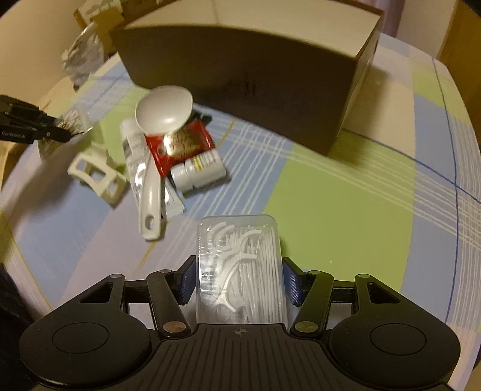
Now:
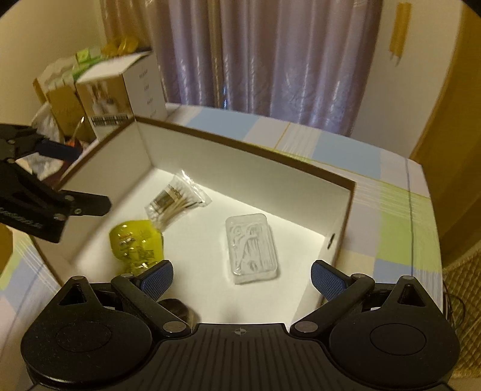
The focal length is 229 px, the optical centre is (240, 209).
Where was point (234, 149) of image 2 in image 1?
out of view
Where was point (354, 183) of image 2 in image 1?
[382, 10]
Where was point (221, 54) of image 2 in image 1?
out of view
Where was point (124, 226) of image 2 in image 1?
hidden
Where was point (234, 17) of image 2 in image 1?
out of view
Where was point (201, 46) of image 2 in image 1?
out of view
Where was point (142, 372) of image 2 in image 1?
on the gripper
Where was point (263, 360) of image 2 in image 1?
on the gripper
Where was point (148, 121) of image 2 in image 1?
out of view
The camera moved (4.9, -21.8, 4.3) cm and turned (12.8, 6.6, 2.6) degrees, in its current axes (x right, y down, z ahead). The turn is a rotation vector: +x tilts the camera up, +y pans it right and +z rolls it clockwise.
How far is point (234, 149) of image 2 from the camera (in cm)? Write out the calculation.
In image 1: out of view, so can't triangulate
Depth by eye ≈ 26.7 cm
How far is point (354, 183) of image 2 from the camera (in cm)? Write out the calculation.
In image 1: (382, 10)
Lens distortion: too large to triangulate
Depth by eye ≈ 21.5 cm
